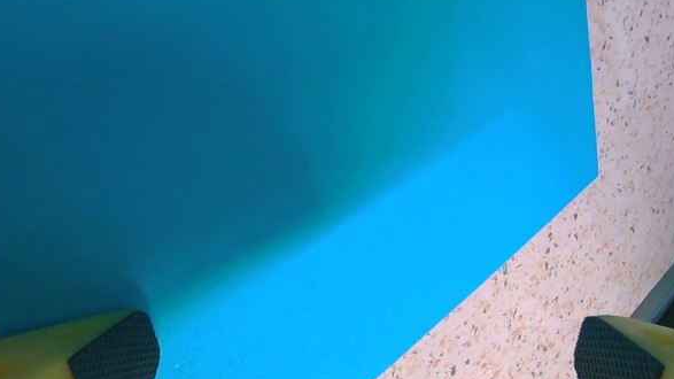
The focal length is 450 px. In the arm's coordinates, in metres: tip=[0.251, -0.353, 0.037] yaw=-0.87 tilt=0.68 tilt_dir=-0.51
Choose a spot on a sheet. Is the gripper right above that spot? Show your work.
Sheet: at (334, 123)
Going straight down, the gripper lands at: (301, 283)
Error right in the image ≈ 0.011 m
Error up in the image ≈ 0.041 m
Image right, in the arm's axes = (cos(yaw), sin(yaw)) = (cos(-0.87), sin(-0.87)) = (0.645, -0.764)
Image up, in the arm's axes = (-sin(yaw), cos(yaw)) = (0.764, 0.645)
Move = error right × image right + error up × image up = 0.011 × (0.645, -0.764) + 0.041 × (0.764, 0.645) = (0.038, 0.018) m
Goal = tip + move = (0.251, -0.353) + (0.038, 0.018) = (0.289, -0.335) m
Length of the move = √(0.038² + 0.018²) = 0.042 m
Lined up (within 0.02 m)? 0.042 ≥ 0.02, so no
